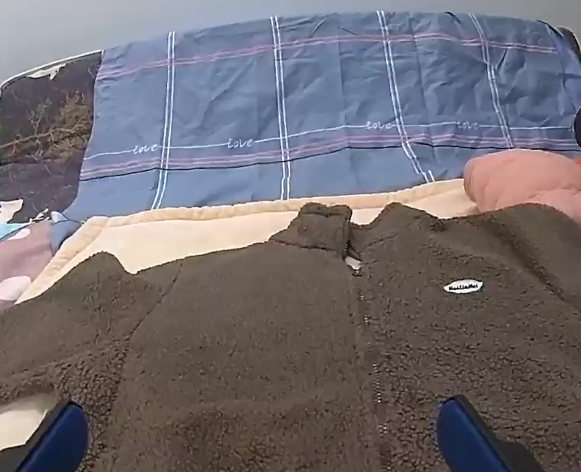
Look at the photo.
how far away is the point at 196,308 from the camera in this shot
=> 0.409 m.
Depth reading at the point at 265,114?
=> 1.077 m.
Which one is more in the foreground, the point at 118,148 or the point at 575,433?
=> The point at 575,433.
What depth would a depth sensor at the camera report for the point at 448,202?
=> 0.717 m.
Checking: how far is the point at 202,11 from my camera right now?
=> 1.182 m.
What's the camera's distance to the point at 252,444?
=> 0.249 m.
Judging from the image, how far is the point at 265,114 from the point at 448,202?
=> 0.561 m.
